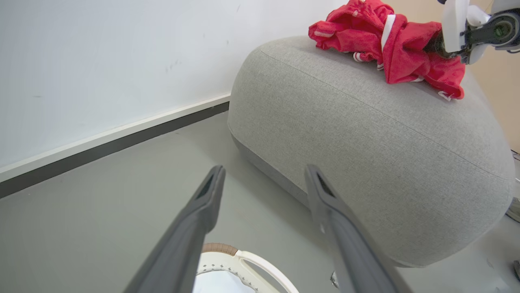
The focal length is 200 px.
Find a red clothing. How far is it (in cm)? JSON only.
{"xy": [352, 31], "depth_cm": 34.4}
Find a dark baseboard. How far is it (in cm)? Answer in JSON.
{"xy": [51, 170], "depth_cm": 43.0}
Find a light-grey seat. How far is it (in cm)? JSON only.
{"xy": [407, 149], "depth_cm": 29.6}
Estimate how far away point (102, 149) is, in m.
0.499
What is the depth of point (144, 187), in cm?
48.0
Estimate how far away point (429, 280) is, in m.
0.468
